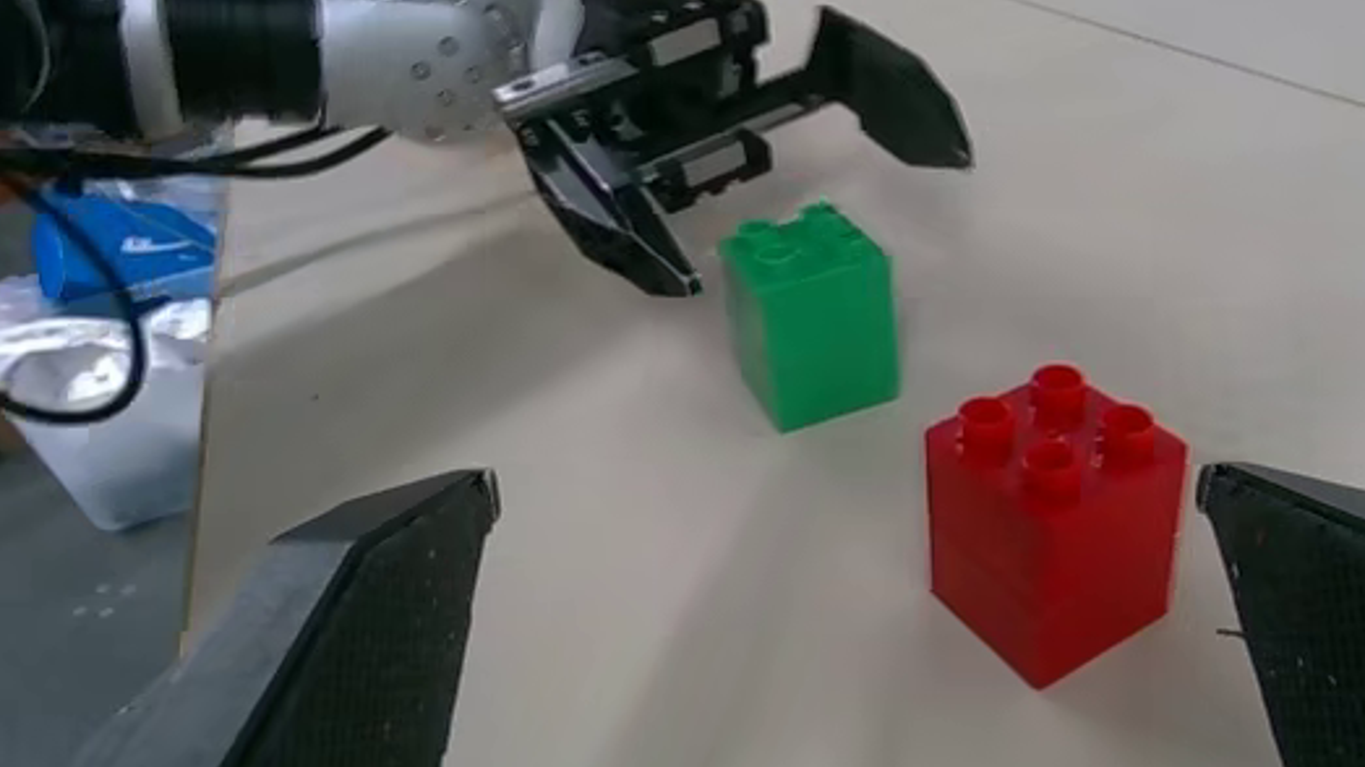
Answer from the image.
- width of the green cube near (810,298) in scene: 1.5 inches.
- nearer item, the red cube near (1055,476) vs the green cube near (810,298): The red cube.
